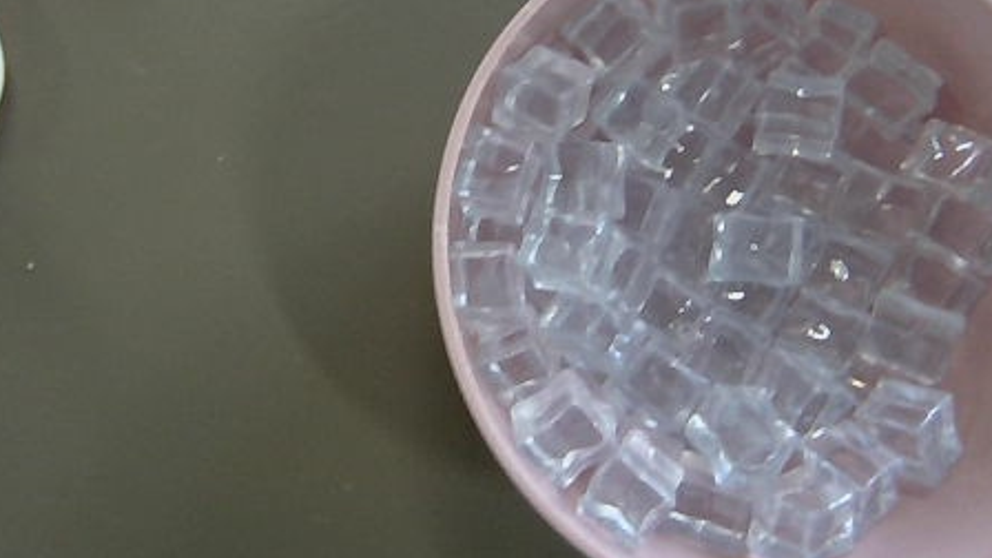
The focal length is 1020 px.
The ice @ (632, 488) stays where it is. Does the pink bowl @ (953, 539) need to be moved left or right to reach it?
Left
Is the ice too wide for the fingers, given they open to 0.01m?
Yes
